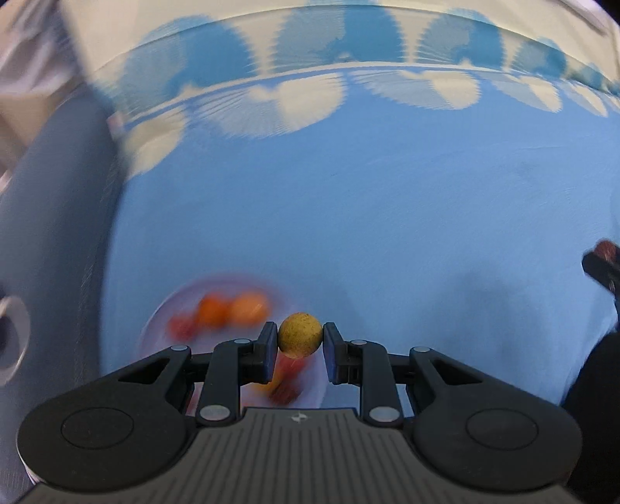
In terms of depth, which comes first from the camera: the spot at 429,98 or the spot at 369,411? Return JSON.
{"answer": "spot at 369,411"}
Depth reading at the spot at 311,144 in cm? Return JSON.
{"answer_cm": 40.1}
Pick the nearer of the spot at 398,282 and the spot at 338,45. Return JSON.
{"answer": "spot at 398,282"}
